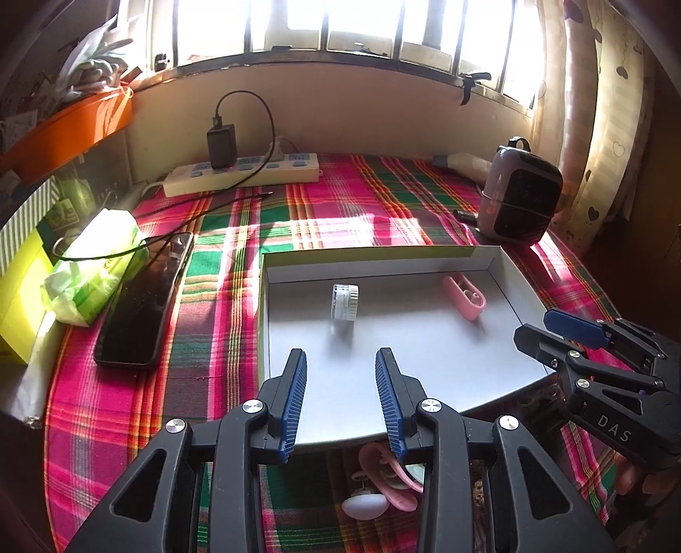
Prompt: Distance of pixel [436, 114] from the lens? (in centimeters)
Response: approximately 43.2cm

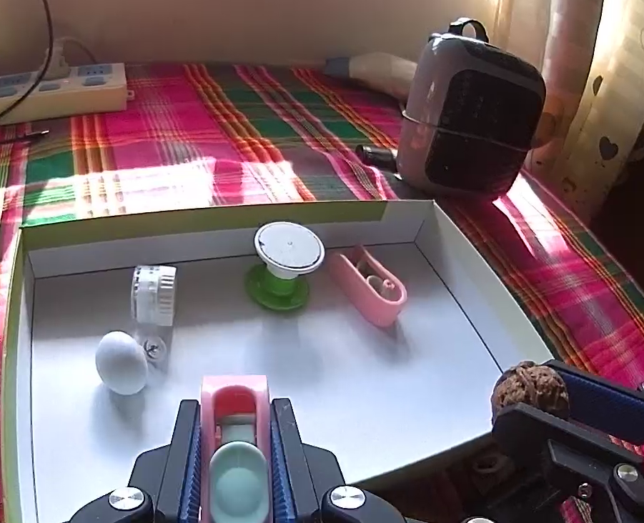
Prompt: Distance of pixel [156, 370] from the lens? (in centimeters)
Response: approximately 17.4cm

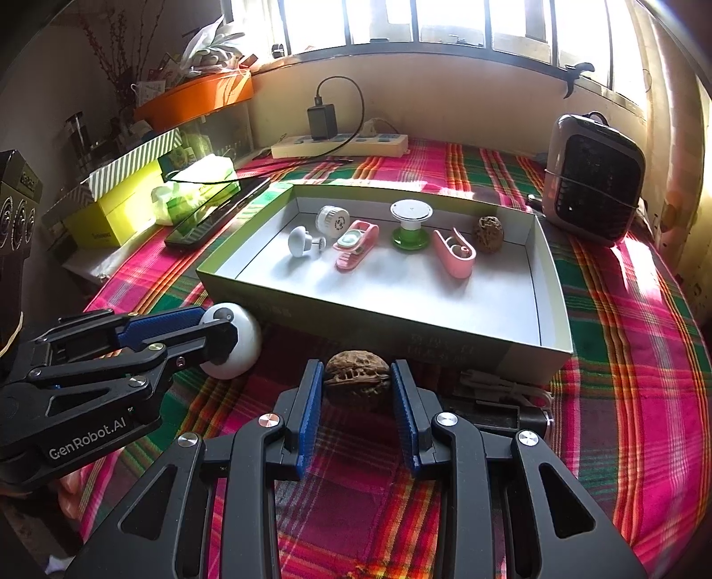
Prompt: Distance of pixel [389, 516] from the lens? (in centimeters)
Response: approximately 9.6cm

